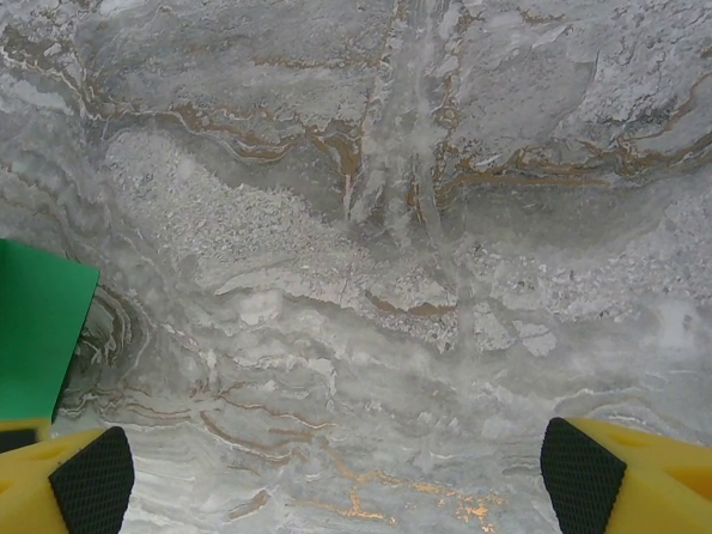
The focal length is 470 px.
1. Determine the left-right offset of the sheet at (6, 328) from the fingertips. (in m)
Left 0.208 meters
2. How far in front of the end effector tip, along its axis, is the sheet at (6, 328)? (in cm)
18.4 centimeters
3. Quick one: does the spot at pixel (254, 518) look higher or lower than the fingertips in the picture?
Lower
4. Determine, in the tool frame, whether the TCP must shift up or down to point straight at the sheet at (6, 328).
Down
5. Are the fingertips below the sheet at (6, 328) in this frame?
Yes
